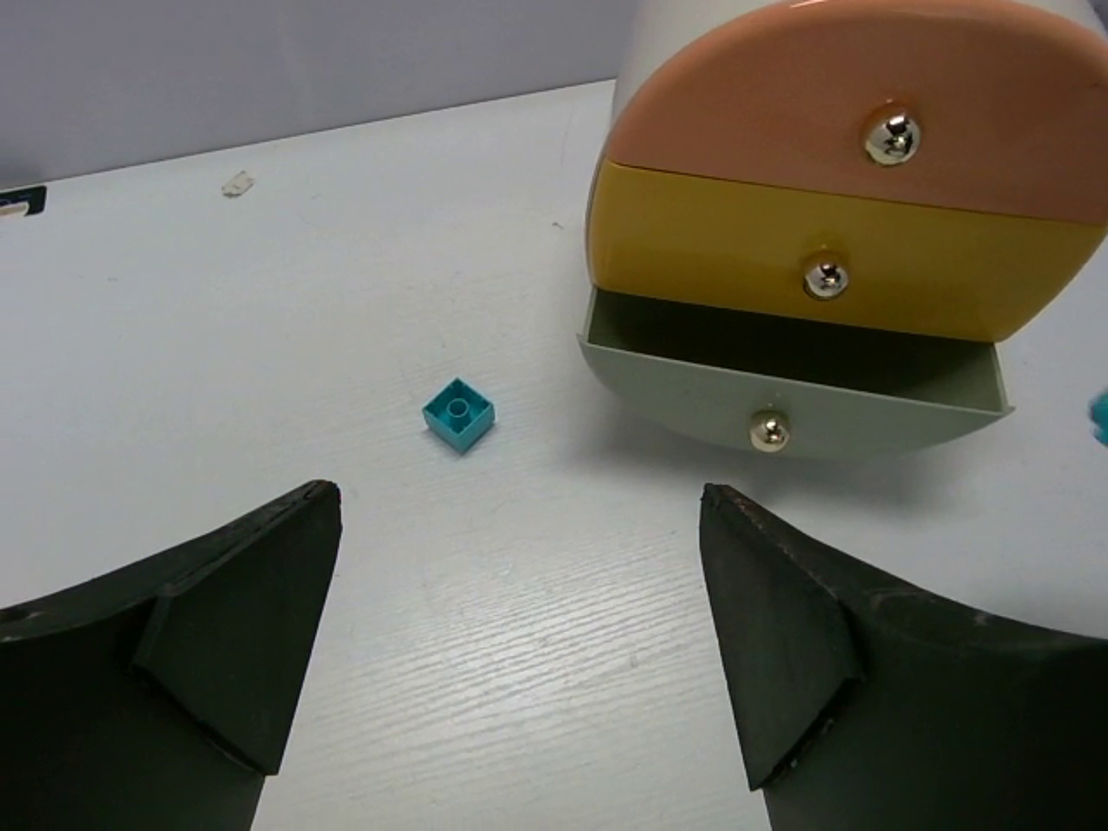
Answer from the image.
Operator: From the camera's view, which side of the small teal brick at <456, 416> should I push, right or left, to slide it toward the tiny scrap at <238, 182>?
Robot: right
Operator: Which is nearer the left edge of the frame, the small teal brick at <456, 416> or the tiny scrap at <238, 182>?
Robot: the tiny scrap
